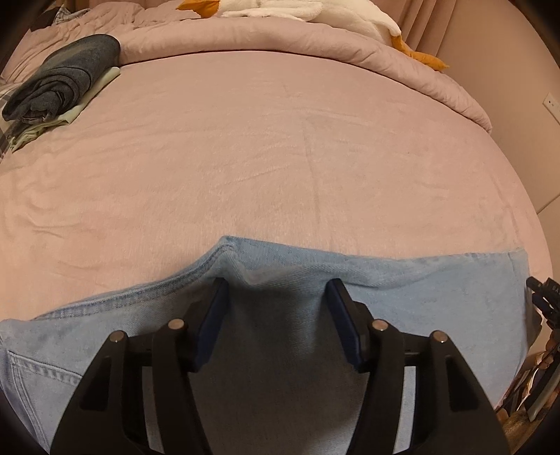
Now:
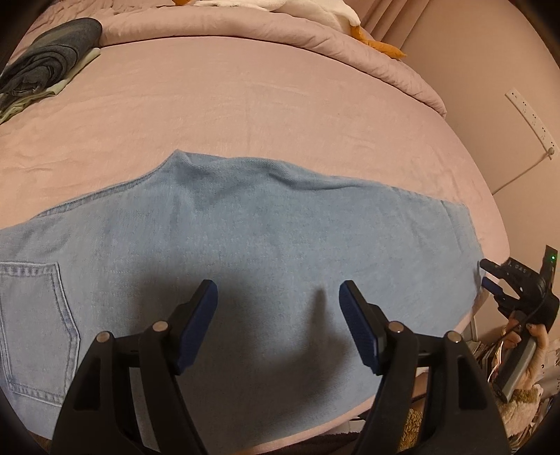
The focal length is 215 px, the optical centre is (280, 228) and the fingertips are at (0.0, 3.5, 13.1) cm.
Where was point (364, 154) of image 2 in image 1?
[441, 209]
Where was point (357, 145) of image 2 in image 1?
[434, 197]
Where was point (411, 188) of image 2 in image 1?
[484, 246]
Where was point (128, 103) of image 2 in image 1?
[150, 142]
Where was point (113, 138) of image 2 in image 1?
[134, 197]
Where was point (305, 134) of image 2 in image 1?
[381, 189]
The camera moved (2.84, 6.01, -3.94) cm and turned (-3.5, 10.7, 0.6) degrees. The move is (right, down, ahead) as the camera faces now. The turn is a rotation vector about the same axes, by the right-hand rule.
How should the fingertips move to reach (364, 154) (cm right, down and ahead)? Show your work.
In image 1: (441, 209)
Lens distortion: too large to triangulate
Depth by eye ≈ 25.1 cm
Right of the camera ≈ 10.8 cm
Down from the camera ≈ -9.5 cm
From the fingertips = (right, down, depth) − fingertips = (10.8, -9.5, 25.1) − (0.0, 3.5, 13.1) = (10.8, -13.0, 12.0) cm
Would the fingertips close on that exact spot? no
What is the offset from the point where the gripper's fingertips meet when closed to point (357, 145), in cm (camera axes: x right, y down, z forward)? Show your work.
In image 1: (434, 197)
Lens distortion: too large to triangulate
Depth by eye ≈ 25.6 cm
Right of the camera ≈ 10.2 cm
Down from the camera ≈ -11.0 cm
From the fingertips = (right, down, depth) − fingertips = (10.2, -11.0, 25.6) − (0.0, 3.5, 13.1) = (10.2, -14.5, 12.5) cm
Would the fingertips close on that exact spot? no
